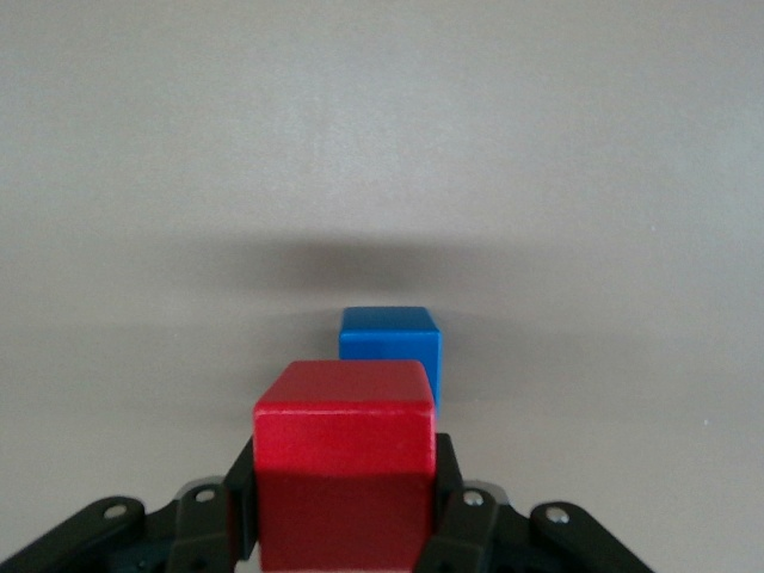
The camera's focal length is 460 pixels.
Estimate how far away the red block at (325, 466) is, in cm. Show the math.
Real size ≈ 5.1 cm
Edge pixels: (254, 466), (436, 466)
Apparent size = 436 - 254 = 182 px
Depth = focal length * real size / apparent size = 460 * 5.1 / 182 = 12.9 cm
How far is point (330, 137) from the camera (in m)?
0.25
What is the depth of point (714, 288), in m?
0.28
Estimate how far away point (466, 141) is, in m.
0.25
